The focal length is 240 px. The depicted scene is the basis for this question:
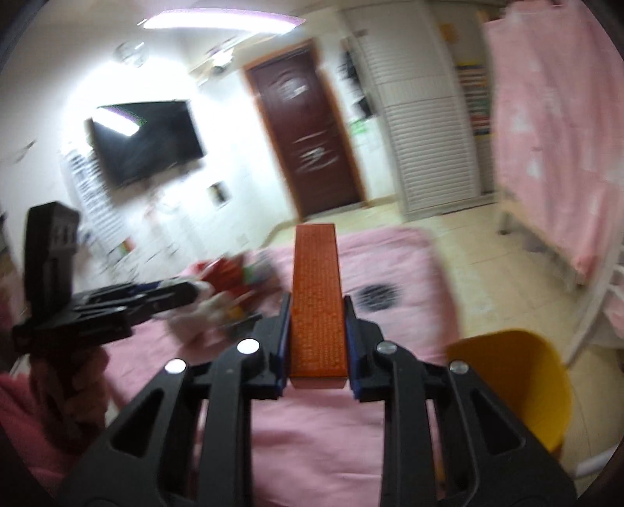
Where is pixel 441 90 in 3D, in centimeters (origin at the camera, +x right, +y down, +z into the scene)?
(103.2, -127.4, 146.6)

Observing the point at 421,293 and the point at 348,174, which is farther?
the point at 348,174

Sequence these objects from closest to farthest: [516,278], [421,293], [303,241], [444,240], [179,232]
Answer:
[303,241] < [421,293] < [516,278] < [179,232] < [444,240]

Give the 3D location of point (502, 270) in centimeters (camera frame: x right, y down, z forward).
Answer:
(112.2, 14.9, 111.6)

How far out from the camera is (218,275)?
0.32 meters

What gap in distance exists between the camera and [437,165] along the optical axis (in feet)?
5.86

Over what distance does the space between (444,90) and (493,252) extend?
133.9 cm

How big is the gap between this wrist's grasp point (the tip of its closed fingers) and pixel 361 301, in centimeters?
15.6

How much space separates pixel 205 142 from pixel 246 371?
2.26 meters

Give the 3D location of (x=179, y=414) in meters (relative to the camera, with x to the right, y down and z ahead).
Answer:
(-0.040, 0.050, 0.049)

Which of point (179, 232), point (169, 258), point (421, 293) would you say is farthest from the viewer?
point (179, 232)

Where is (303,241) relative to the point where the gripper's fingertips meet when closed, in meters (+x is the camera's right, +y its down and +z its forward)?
(-0.008, -0.039, 0.006)

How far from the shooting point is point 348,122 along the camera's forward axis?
2.28 meters

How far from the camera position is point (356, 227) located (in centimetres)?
230.9

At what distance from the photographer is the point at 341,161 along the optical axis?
2590 millimetres

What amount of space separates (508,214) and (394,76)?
137.1cm

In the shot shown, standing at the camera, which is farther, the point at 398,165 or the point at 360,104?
the point at 398,165

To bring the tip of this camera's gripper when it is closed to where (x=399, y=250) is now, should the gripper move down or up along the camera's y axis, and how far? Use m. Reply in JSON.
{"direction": "up", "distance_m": 0.030}

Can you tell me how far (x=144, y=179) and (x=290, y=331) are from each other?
1.54 meters

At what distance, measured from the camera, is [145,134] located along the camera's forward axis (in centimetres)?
113.6

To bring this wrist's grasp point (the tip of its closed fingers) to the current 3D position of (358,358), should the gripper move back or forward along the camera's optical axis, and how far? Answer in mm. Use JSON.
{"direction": "back", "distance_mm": 54}

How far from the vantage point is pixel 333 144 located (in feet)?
8.29

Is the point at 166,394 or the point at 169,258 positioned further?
the point at 169,258

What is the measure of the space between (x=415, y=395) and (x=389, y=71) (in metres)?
2.10

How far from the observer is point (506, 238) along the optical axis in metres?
1.34

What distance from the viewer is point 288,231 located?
2835 millimetres

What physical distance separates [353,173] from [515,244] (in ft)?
6.12
